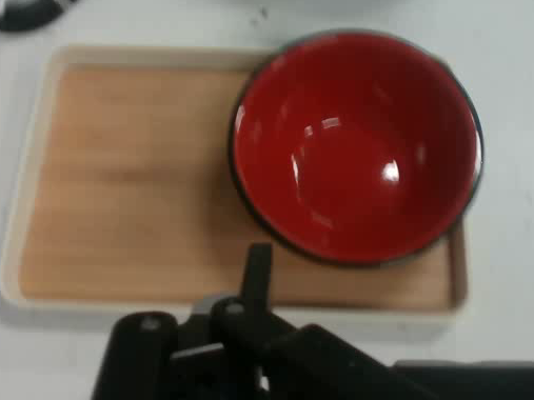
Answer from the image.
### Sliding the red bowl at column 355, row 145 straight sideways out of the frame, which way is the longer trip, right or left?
Left

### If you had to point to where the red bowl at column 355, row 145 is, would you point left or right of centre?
Right

